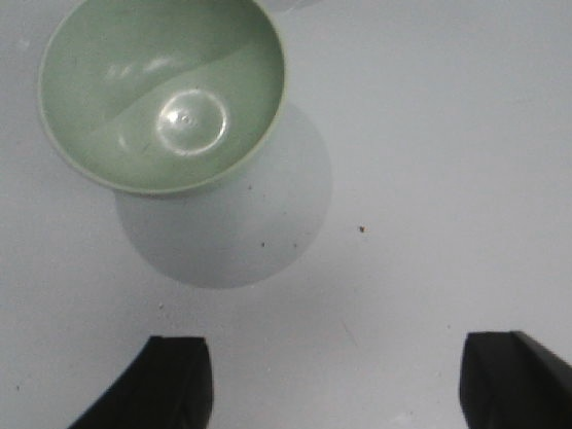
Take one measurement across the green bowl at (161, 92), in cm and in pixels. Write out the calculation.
Real size ≈ 13.3 cm
Edges: (40, 97), (282, 97)
Apparent size = 282 - 40 = 242 px
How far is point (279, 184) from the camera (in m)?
0.332
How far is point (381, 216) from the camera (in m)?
0.329
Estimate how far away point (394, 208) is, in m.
0.331
